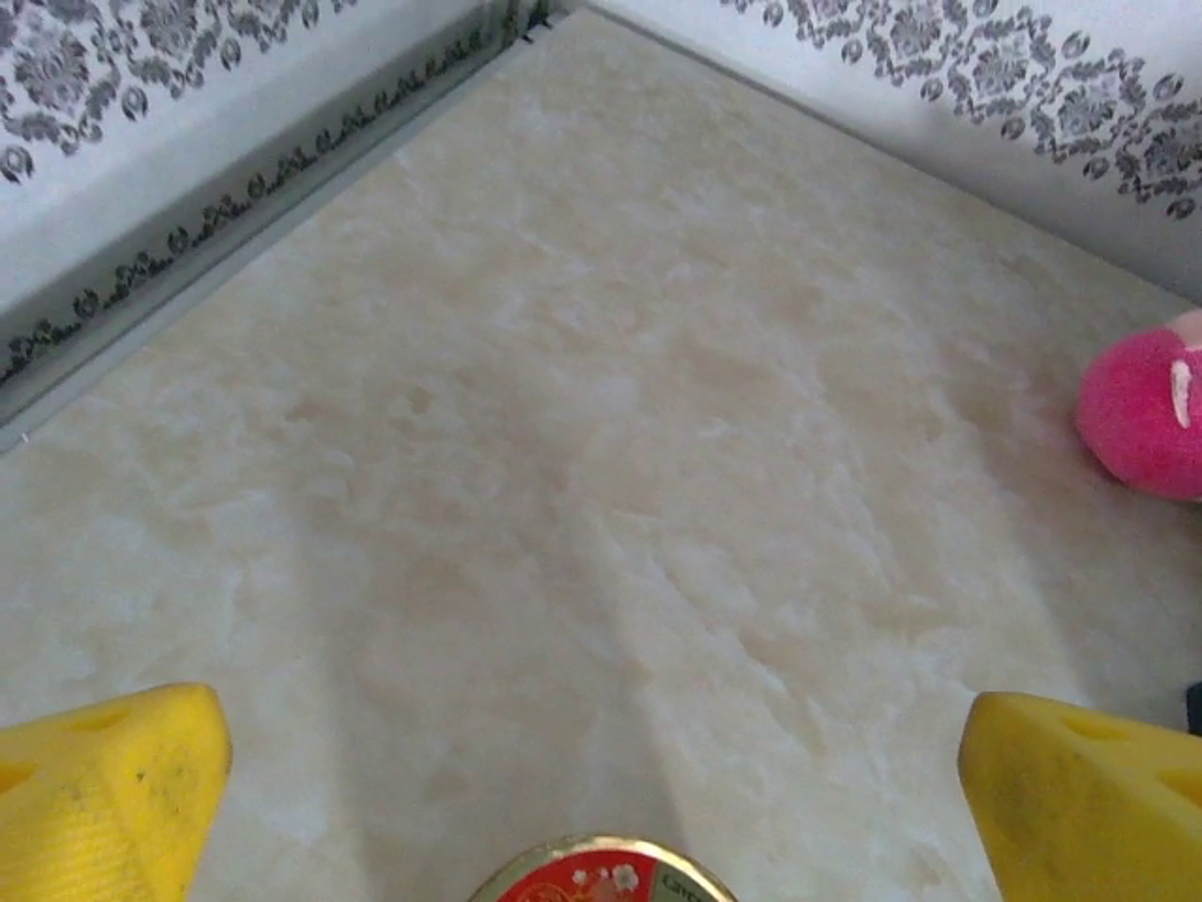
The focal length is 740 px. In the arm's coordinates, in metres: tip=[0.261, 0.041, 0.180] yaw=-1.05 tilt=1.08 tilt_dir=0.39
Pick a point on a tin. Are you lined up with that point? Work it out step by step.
Tin: pixel (577, 869)
Where the gripper would land if it went straight down: (461, 865)
Gap right in the picture ~ 0.028 m
Gap up in the picture ~ -0.003 m
Picture right, in the arm's axes = (cos(yaw), sin(yaw)) = (cos(-1.05), sin(-1.05)) = (0.498, -0.867)
Picture up, in the arm's axes = (-sin(yaw), cos(yaw)) = (0.867, 0.498)
Move = gap right * picture right + gap up * picture up = 0.028 * (0.498, -0.867) + (-0.003) * (0.867, 0.498) = (0.011, -0.026) m
New position = tip + move = (0.261, 0.041) + (0.011, -0.026) = (0.272, 0.015) m
Length of the move = sqrt(0.011**2 + (-0.026)**2) = 0.028 m
Lined up (within 0.02 m)? 0.028 >= 0.02, so no
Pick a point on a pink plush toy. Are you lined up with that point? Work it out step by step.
Pink plush toy: pixel (1140, 389)
Where the gripper would land if it went straight down: (461, 865)
Gap right in the picture ~ 0.294 m
Gap up in the picture ~ 0.204 m
Picture right, in the arm's axes = (cos(yaw), sin(yaw)) = (cos(-1.05), sin(-1.05)) = (0.498, -0.867)
Picture up, in the arm's axes = (-sin(yaw), cos(yaw)) = (0.867, 0.498)
Move = gap right * picture right + gap up * picture up = 0.294 * (0.498, -0.867) + 0.204 * (0.867, 0.498) = (0.323, -0.153) m
New position = tip + move = (0.261, 0.041) + (0.323, -0.153) = (0.584, -0.112) m
Length of the move = sqrt(0.323**2 + (-0.153)**2) = 0.357 m
Lined up (within 0.02 m)? 0.357 >= 0.02, so no
